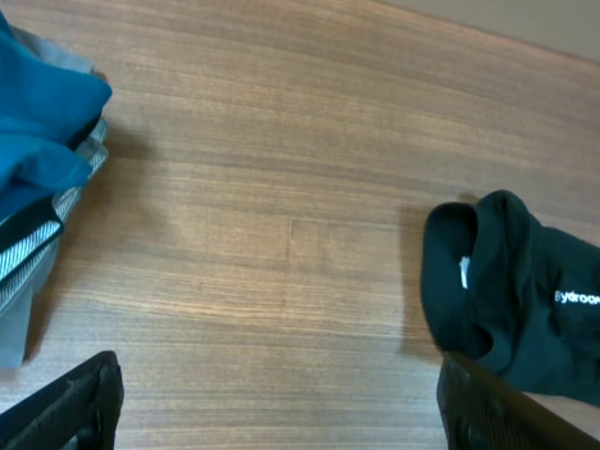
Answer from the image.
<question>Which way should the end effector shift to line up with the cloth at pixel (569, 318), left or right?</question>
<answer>Right.</answer>
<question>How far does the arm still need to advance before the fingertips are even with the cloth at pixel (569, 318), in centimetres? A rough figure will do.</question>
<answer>24 cm.</answer>
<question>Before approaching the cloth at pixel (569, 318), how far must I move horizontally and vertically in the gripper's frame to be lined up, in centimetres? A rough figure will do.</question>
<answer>27 cm right / 18 cm down.</answer>
